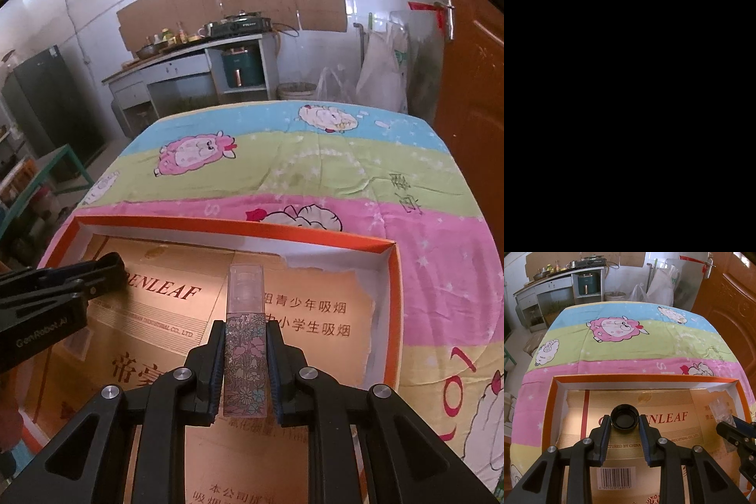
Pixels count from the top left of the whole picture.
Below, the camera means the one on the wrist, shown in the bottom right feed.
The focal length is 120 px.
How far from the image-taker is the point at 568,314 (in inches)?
11.10

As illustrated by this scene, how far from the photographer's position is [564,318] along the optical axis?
265 millimetres

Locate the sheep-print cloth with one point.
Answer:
(626, 345)

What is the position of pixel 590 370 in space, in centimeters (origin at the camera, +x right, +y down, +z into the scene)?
(-6.0, -1.3, 17.2)

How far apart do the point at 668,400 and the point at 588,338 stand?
0.18 m

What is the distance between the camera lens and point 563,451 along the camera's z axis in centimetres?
6.4

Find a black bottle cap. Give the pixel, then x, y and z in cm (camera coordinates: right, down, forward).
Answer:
(625, 419), at (-0.5, 4.5, 12.5)

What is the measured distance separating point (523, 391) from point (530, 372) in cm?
4.0

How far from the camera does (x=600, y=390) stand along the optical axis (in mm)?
151

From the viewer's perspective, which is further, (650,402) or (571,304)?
(571,304)

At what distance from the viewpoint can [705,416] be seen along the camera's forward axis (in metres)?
0.14

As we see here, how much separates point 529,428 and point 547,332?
0.23m

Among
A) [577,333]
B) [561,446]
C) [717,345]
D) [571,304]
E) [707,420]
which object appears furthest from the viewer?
[571,304]

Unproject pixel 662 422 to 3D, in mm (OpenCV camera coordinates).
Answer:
(39, 54, 134)

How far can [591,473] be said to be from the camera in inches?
3.57

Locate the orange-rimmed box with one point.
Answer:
(646, 378)

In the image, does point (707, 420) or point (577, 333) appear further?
point (577, 333)

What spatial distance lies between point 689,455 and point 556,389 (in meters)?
0.15

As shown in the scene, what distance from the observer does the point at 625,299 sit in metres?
1.25

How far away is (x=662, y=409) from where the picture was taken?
5.69 inches
